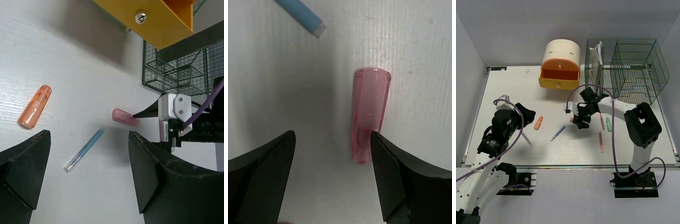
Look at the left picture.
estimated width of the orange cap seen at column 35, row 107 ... 0.027 meters
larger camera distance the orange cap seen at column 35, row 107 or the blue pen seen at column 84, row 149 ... The blue pen
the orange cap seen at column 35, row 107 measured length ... 0.087 meters
